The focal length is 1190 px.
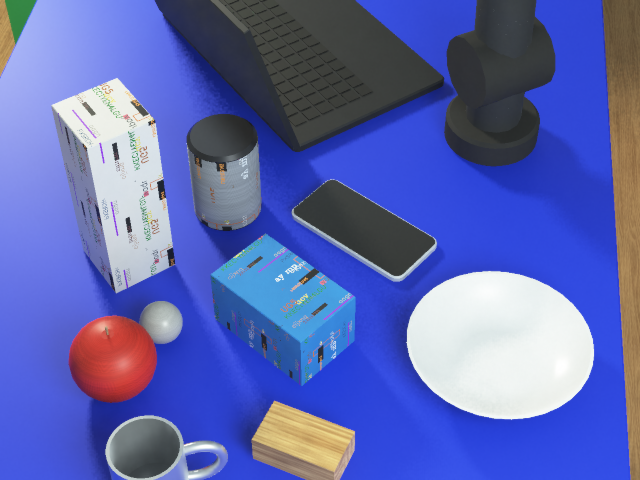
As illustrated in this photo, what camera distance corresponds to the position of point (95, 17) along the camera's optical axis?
1552 mm

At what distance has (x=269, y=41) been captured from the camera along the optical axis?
4.912 feet

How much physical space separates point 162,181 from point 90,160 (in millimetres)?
94

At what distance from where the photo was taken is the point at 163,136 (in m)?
1.396

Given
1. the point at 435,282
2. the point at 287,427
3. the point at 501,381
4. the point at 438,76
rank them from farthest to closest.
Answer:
1. the point at 438,76
2. the point at 435,282
3. the point at 501,381
4. the point at 287,427

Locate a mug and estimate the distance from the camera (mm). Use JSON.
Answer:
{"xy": [157, 452], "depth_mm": 1077}

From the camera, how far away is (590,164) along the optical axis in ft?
4.466

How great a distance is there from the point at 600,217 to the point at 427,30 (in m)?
0.373

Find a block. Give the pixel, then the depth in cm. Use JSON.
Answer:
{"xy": [303, 444], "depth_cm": 106.9}

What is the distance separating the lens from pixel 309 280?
1153 mm

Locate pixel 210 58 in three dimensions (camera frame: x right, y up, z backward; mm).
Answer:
(-134, 222, -1455)

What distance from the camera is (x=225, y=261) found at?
4.143 ft

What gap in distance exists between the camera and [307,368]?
1.141 metres

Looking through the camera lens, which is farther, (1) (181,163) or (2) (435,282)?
(1) (181,163)

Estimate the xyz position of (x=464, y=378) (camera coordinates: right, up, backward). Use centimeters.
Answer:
(14.0, -13.4, -115.3)

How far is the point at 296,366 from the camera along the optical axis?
1136 millimetres

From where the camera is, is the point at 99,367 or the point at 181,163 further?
the point at 181,163

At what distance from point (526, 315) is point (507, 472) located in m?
0.179

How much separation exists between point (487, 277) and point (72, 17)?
0.686 m
